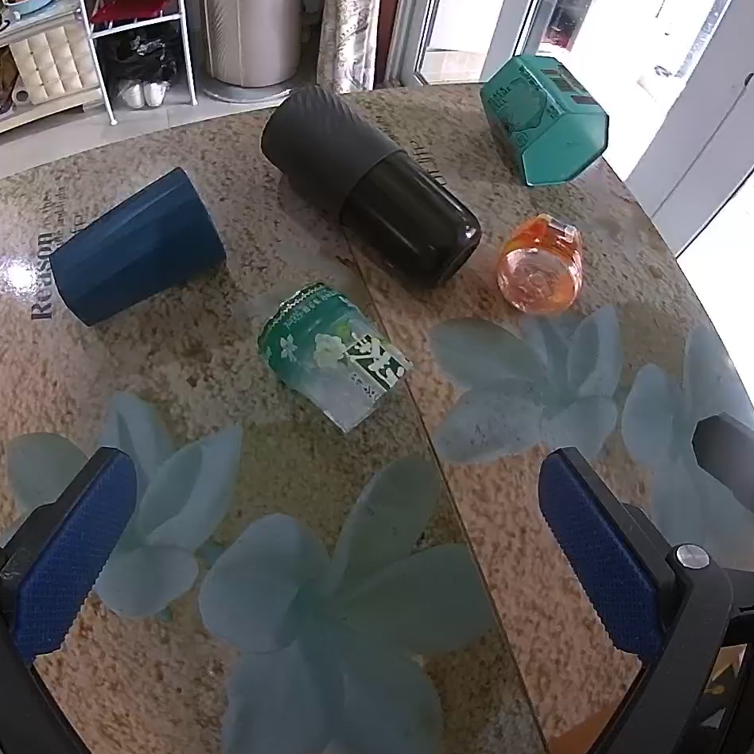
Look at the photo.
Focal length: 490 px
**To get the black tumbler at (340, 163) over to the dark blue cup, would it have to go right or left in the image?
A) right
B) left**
B

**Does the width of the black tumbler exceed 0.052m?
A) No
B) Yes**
B

